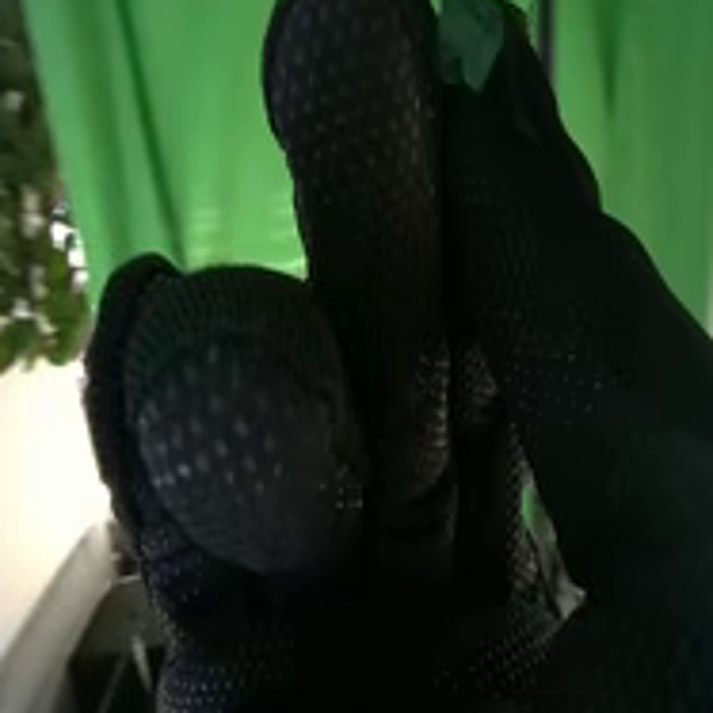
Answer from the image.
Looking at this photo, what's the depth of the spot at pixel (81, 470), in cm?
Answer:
Maybe 324.1 centimetres.
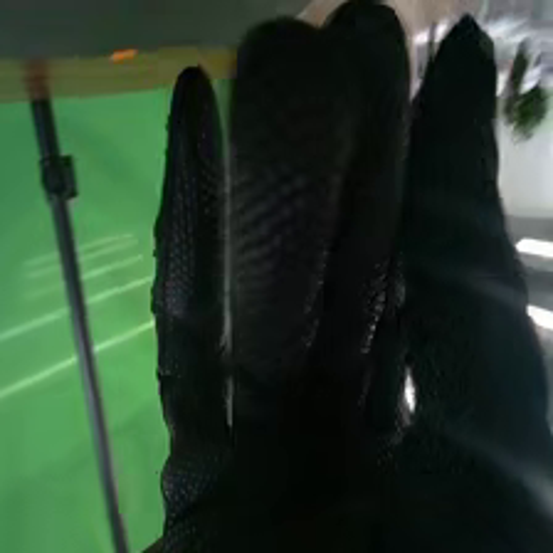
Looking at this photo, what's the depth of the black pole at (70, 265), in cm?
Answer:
Maybe 37.4 centimetres.
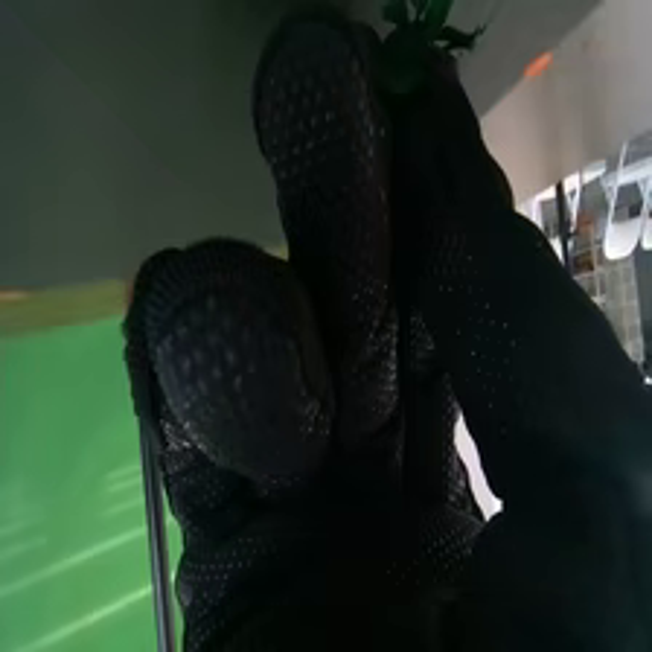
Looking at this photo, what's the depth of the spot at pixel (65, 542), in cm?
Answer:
Maybe 103.1 centimetres.
